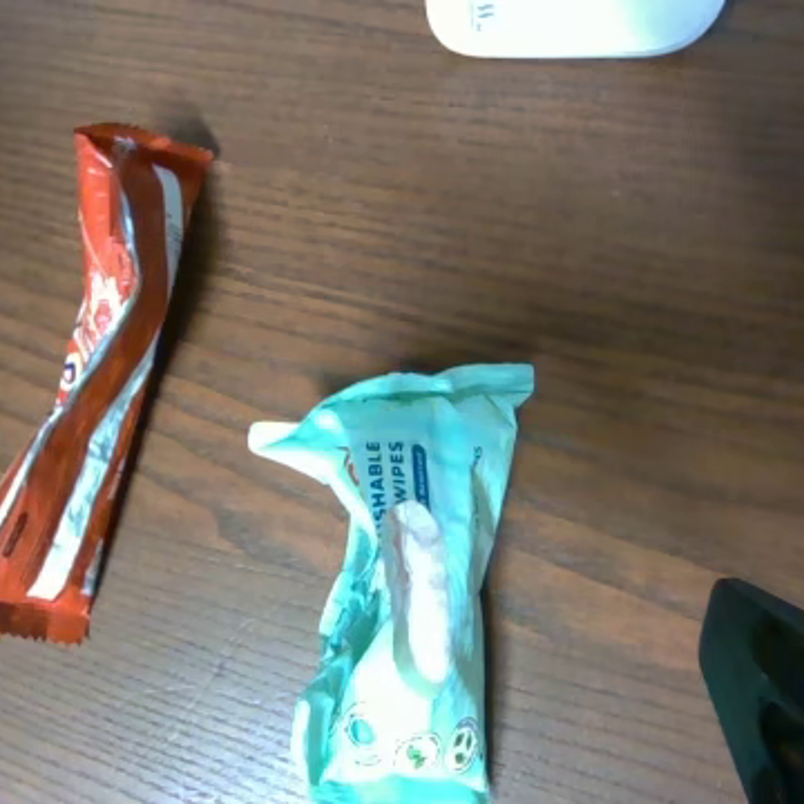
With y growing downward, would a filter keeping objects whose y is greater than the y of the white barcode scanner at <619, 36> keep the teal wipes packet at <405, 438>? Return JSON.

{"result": "yes"}

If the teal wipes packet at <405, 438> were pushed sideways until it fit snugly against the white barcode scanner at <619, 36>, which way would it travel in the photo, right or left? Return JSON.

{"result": "right"}

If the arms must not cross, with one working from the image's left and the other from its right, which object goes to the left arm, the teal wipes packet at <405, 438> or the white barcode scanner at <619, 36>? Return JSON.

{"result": "the teal wipes packet"}

